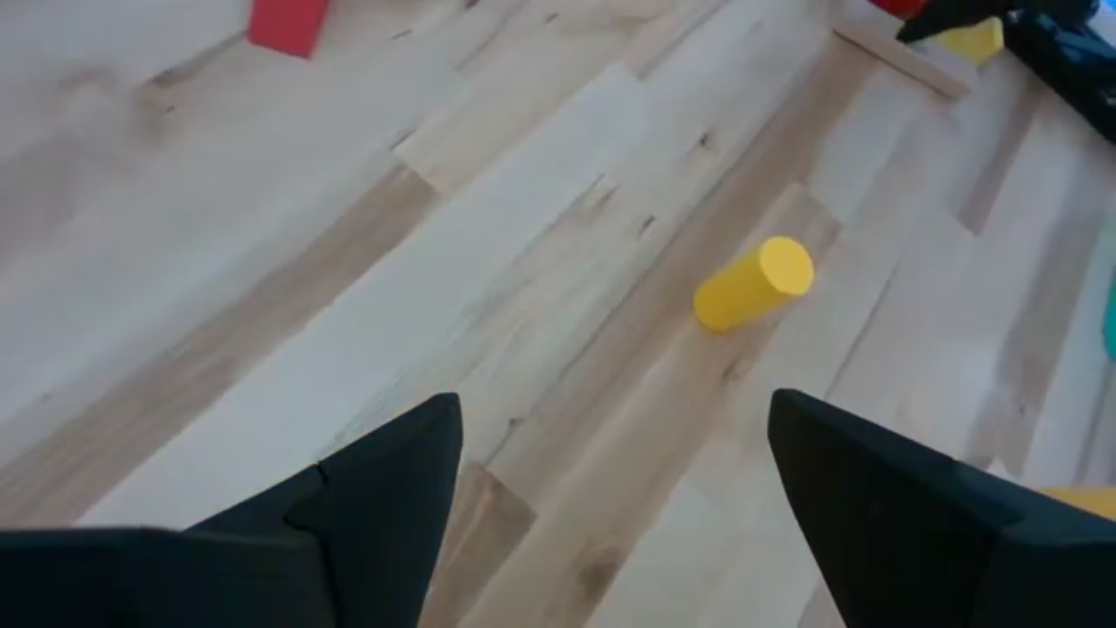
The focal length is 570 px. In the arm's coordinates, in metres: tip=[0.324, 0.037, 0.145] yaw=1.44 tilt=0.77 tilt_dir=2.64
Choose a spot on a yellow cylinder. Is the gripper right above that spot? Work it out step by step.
Yellow cylinder: at (752, 285)
Spot straight below the gripper: (472, 481)
Error right in the picture ~ 0.116 m
Error up in the picture ~ 0.086 m
Picture right, in the arm's axes = (cos(yaw), sin(yaw)) = (cos(1.44), sin(1.44)) = (0.130, 0.991)
Picture up, in the arm's axes = (-sin(yaw), cos(yaw)) = (-0.991, 0.130)
Move = error right * picture right + error up * picture up = 0.116 * (0.130, 0.991) + 0.086 * (-0.991, 0.130) = (-0.070, 0.126) m
New position = tip + move = (0.324, 0.037) + (-0.070, 0.126) = (0.254, 0.163) m
Length of the move = sqrt((-0.070)**2 + 0.126**2) = 0.144 m
Lined up (within 0.02 m)? 0.144 >= 0.02, so no
